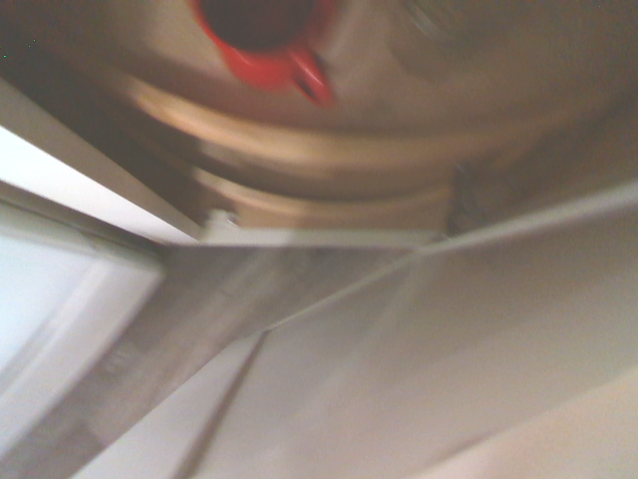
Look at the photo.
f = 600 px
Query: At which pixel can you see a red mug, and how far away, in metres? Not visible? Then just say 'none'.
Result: (264, 40), 0.454 m
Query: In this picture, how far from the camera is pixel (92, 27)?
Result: That's 0.445 m.
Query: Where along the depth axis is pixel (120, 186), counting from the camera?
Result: Around 0.407 m.
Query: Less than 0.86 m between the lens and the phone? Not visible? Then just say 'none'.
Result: none
